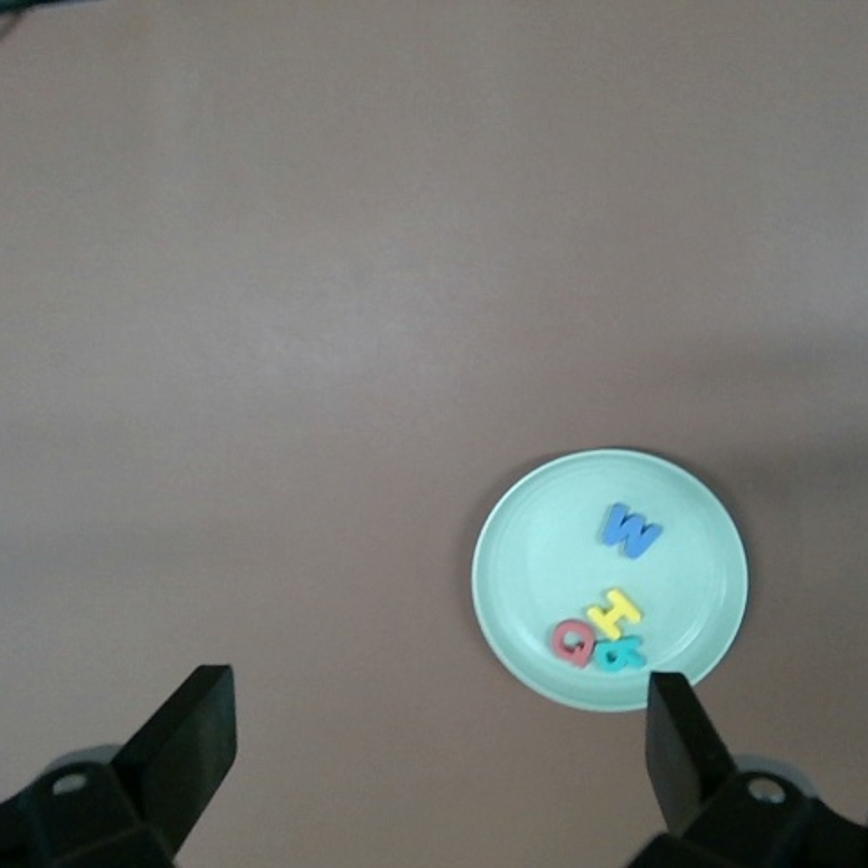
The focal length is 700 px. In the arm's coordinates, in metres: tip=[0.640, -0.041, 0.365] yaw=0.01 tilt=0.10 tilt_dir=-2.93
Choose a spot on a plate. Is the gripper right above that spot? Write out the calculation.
Plate: at (608, 537)
Spot straight below the gripper: (523, 469)
Error right in the image ~ 0.064 m
Error up in the image ~ -0.052 m
Image right, in the arm's axes = (cos(yaw), sin(yaw)) = (cos(0.01), sin(0.01)) = (1.000, 0.010)
Image up, in the arm's axes = (-sin(yaw), cos(yaw)) = (-0.010, 1.000)
Move = error right * image right + error up * image up = 0.064 * (1.000, 0.010) + (-0.052) * (-0.010, 1.000) = (0.065, -0.051) m
Target = tip + move = (0.640, -0.041) + (0.065, -0.051) = (0.705, -0.092) m
Length of the move = sqrt(0.065**2 + (-0.051)**2) = 0.083 m
Lined up (within 0.02 m)? 0.083 >= 0.02, so no
